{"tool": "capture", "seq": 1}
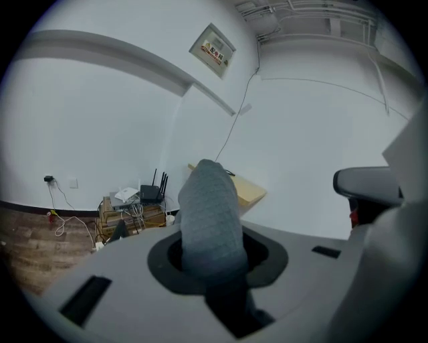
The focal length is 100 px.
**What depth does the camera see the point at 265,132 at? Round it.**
0.98 m.

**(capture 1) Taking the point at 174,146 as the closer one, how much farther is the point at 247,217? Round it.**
0.22 m.

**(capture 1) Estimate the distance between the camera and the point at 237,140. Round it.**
1.19 m.

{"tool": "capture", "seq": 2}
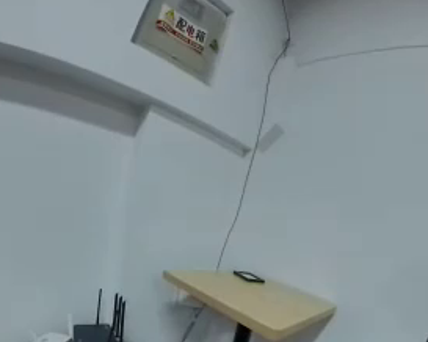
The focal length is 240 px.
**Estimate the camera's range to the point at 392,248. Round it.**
0.79 m.

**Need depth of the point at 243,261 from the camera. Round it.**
1.31 m.

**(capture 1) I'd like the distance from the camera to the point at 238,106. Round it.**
1.10 m.

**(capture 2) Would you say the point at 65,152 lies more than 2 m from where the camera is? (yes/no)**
No.

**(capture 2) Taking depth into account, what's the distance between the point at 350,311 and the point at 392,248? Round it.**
0.34 m.

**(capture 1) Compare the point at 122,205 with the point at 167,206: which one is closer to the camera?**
The point at 122,205.

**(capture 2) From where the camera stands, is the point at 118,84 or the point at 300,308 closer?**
The point at 300,308.

